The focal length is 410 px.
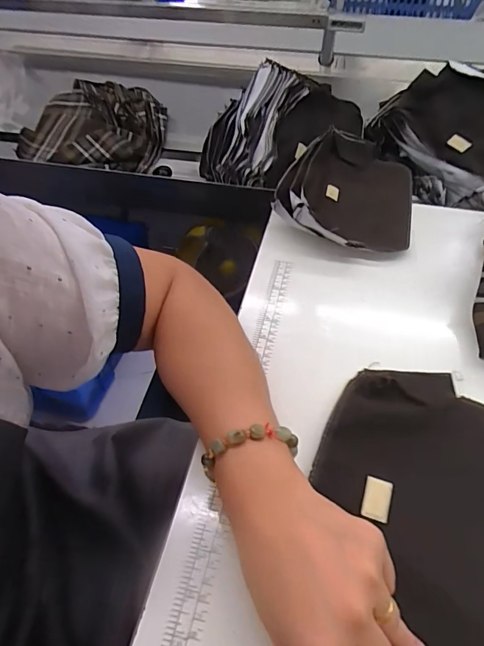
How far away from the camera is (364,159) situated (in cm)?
63.6

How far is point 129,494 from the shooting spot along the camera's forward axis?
0.444 meters

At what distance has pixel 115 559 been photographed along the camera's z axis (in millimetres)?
410

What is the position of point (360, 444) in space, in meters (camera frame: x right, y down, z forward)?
(0.096, 0.099, 0.338)

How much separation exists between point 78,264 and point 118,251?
0.051m

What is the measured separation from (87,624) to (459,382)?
42.7 centimetres

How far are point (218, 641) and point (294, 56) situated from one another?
918 mm

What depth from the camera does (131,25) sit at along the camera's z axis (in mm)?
832

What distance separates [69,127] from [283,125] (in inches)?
16.61

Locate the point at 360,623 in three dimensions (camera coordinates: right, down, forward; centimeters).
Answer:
(5.8, 14.8, 20.4)

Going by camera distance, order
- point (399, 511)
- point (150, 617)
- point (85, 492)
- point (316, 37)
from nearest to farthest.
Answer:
point (150, 617)
point (399, 511)
point (85, 492)
point (316, 37)

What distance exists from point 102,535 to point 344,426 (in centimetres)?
27.1

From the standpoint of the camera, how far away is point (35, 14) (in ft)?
2.829

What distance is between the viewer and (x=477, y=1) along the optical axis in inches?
43.44

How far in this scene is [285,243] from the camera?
0.522 metres

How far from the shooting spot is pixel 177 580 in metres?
0.281

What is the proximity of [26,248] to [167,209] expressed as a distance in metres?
0.492

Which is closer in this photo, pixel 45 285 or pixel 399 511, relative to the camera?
pixel 45 285

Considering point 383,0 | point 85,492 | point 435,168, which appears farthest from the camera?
point 383,0

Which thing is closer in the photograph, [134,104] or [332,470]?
[332,470]

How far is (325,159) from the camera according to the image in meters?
0.616

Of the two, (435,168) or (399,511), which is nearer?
(399,511)

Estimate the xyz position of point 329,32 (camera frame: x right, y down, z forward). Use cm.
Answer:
(15.8, -52.7, 75.4)
